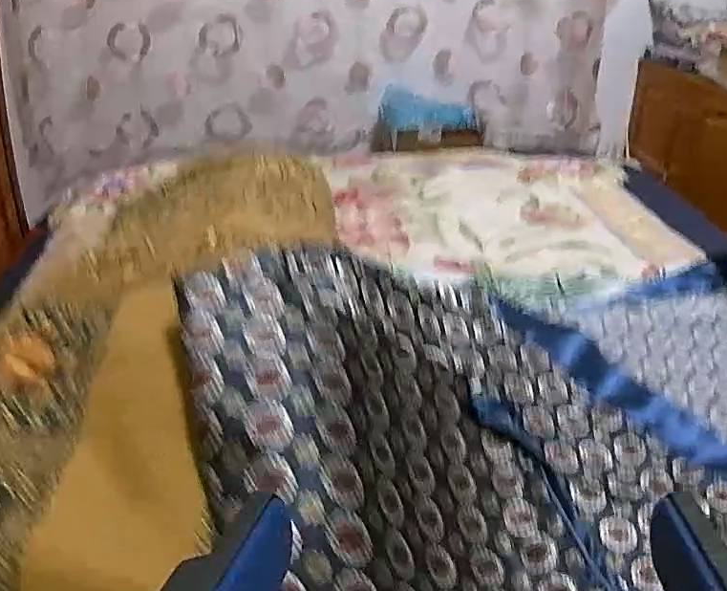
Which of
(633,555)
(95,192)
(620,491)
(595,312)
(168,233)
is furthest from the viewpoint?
(95,192)

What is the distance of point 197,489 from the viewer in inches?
6.79

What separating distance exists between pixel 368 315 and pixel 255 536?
6.59 inches

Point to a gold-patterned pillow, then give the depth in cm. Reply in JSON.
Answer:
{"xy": [122, 361], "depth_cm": 21.9}

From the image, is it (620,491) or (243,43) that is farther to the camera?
(243,43)

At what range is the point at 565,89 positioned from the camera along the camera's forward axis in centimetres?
202.9

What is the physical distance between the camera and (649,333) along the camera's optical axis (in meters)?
0.338

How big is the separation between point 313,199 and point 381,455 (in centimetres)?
15.5

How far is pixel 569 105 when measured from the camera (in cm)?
206.2

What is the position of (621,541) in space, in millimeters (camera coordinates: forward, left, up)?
(207, -102, -99)

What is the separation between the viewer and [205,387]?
19.0 centimetres

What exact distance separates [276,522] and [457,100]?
6.823 ft

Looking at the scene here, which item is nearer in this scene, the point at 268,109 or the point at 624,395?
the point at 624,395

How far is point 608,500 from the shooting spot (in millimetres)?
226

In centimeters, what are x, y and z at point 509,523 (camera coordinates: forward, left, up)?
(21.9, -5.7, -9.1)

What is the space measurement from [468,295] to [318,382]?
0.156 metres

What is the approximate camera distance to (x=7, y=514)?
0.153 meters

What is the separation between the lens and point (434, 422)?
0.243 m
